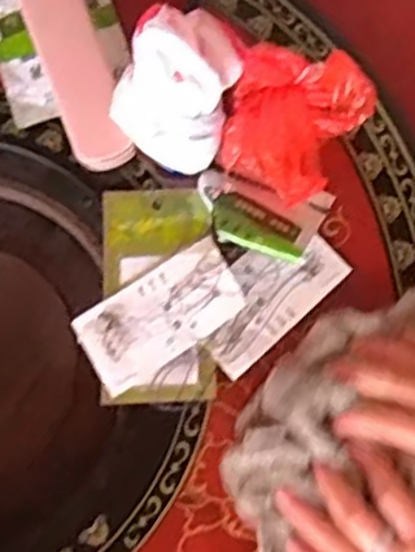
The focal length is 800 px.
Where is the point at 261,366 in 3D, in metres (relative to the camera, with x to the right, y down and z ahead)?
(0.038, 0.062, 0.562)

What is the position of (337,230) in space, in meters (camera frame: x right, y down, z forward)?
(0.097, -0.034, 0.586)

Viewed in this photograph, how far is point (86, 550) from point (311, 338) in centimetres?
20.7

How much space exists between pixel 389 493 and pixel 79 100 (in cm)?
35.1

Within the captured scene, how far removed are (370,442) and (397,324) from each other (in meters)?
0.082

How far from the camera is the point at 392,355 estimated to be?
1.784 ft

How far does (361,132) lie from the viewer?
59.9 centimetres

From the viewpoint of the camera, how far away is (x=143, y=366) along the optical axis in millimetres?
563

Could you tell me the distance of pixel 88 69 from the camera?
0.601 meters

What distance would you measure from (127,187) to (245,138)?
0.111 meters

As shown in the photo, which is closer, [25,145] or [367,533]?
[367,533]

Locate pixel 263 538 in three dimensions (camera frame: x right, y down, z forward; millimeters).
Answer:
(38, 171, 535)

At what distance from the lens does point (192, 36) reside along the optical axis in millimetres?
547

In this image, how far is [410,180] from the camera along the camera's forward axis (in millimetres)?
587

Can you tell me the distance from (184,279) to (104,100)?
0.151 m

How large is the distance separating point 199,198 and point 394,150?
0.503 ft

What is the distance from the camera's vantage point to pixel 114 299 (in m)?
0.579

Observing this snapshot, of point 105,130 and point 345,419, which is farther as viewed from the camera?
point 105,130

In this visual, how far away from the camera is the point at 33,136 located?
0.614m

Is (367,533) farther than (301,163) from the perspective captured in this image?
No

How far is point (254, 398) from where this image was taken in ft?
1.818
